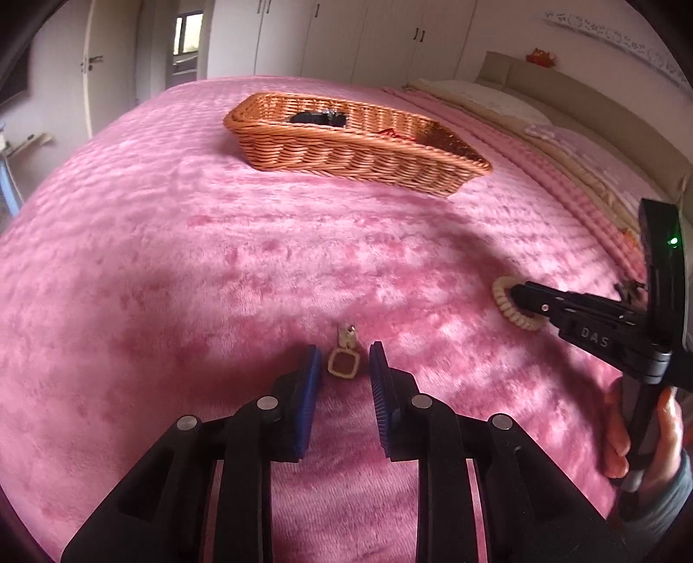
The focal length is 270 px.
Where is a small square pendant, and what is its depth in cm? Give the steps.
Pixel: (342, 367)
Endpoints: (334, 348), (360, 355)
Apparent span = sqrt((360 - 334)**2 + (355 - 348)**2) = 27 px
Real span ~ 1.3 cm
Depth = focal length * real span / apparent span = 270 * 1.3 / 27 = 13.0 cm
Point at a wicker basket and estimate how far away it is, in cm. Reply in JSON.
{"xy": [347, 152], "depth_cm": 23.1}
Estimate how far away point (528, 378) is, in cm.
13.9
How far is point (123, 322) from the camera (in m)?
0.109
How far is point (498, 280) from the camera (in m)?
0.198
